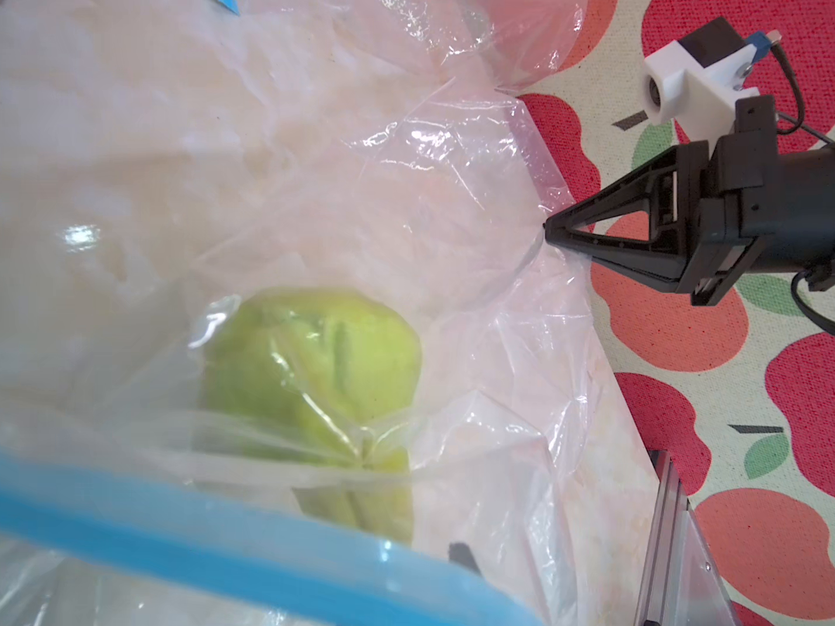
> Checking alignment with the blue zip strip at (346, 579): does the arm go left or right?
left
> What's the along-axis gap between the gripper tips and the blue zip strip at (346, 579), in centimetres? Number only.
1.3
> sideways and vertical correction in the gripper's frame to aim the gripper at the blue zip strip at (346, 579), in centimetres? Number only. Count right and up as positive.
-2.3, -2.5
